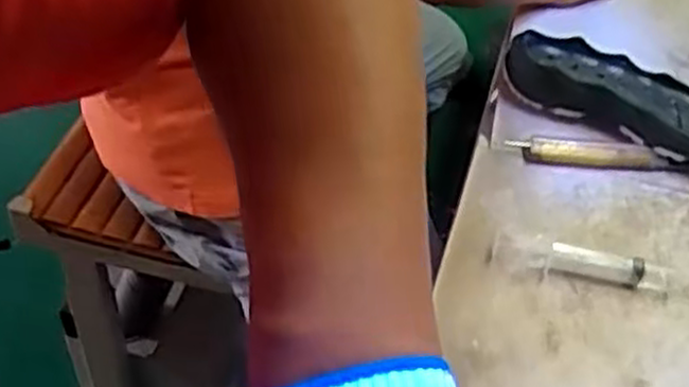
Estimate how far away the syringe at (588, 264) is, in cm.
62.8
